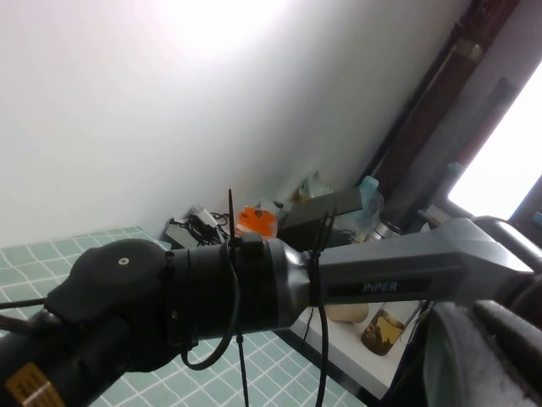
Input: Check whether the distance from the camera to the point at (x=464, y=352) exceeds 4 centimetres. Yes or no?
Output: Yes.
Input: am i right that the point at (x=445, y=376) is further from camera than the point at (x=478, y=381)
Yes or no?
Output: Yes.
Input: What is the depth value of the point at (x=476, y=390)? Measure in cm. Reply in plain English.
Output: Maybe 7.8 centimetres.
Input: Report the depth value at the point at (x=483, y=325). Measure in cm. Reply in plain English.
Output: Looks like 10.1 centimetres.
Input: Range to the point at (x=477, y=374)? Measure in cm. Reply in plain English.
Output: Its depth is about 8.3 centimetres.
